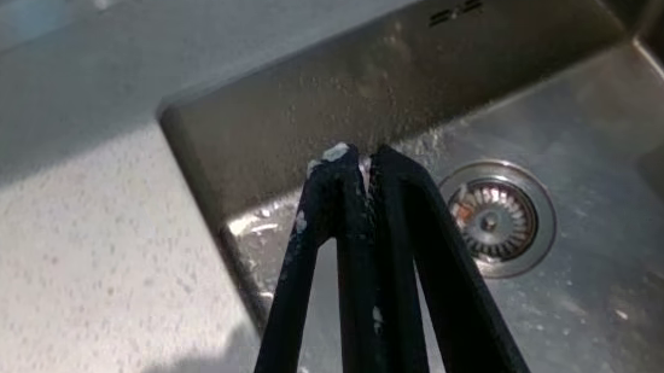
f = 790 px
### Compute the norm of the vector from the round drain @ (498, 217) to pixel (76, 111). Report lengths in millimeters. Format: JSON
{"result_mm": 416}

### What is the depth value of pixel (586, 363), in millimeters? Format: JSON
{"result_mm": 709}

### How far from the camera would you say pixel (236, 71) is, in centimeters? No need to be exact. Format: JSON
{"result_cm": 58}

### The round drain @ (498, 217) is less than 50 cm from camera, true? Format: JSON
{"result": false}

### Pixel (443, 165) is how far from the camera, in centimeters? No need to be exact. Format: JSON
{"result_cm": 79}

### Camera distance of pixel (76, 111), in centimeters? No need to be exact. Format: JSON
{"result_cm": 55}

